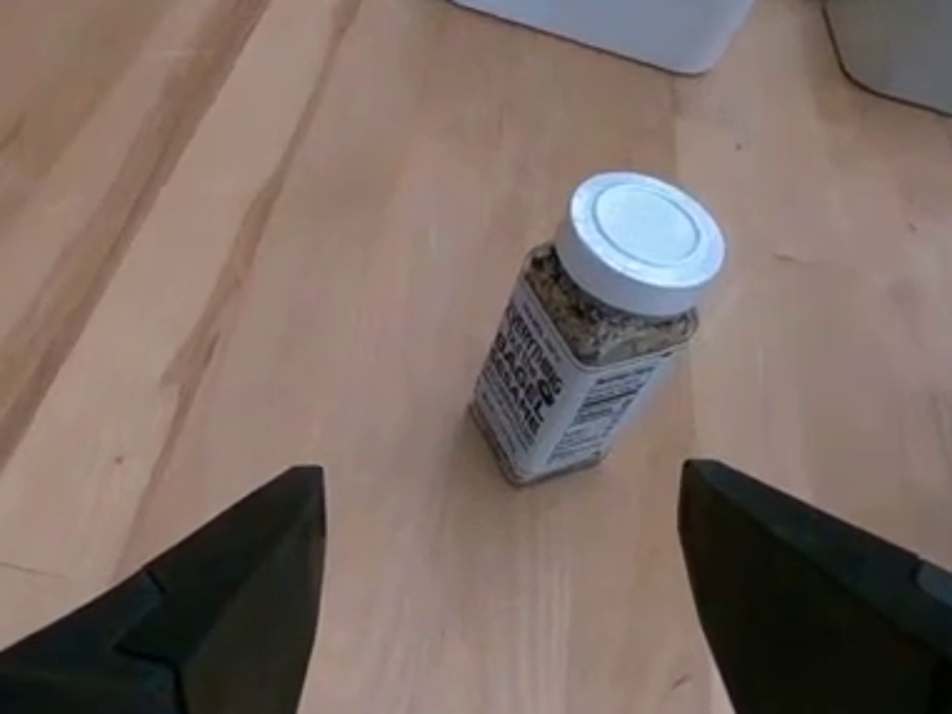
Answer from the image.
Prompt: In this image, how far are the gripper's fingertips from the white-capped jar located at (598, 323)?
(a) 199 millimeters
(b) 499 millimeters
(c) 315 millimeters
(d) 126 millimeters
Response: (d) 126 millimeters

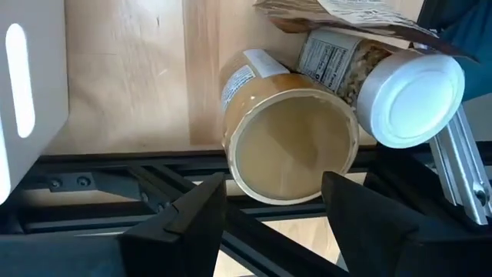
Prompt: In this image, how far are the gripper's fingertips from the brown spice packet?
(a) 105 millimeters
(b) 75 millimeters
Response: (b) 75 millimeters

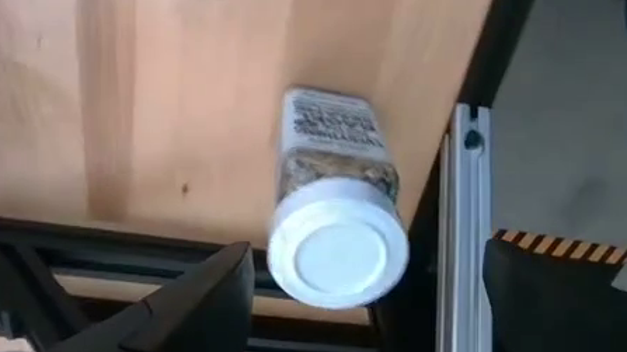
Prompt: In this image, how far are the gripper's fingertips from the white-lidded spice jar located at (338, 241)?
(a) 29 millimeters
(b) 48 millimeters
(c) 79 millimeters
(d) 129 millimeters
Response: (a) 29 millimeters

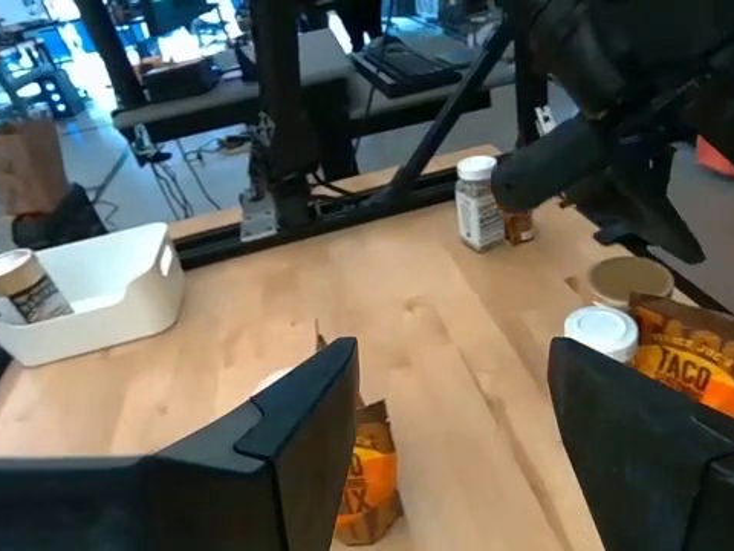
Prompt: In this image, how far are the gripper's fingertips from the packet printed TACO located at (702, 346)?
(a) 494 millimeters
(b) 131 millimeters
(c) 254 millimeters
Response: (c) 254 millimeters

